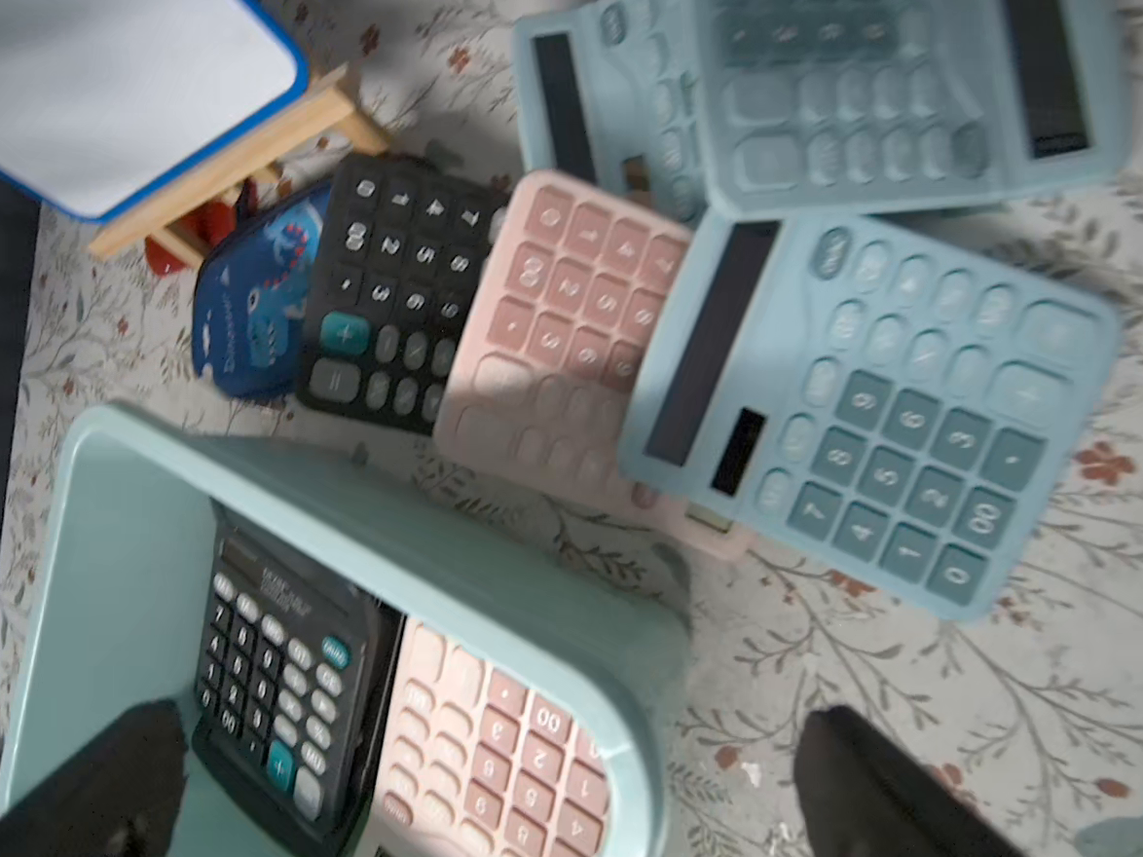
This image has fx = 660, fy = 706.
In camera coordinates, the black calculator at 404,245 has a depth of 31.4 cm.
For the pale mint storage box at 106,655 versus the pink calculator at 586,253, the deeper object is the pale mint storage box.
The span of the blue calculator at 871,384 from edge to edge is 15.0 cm.
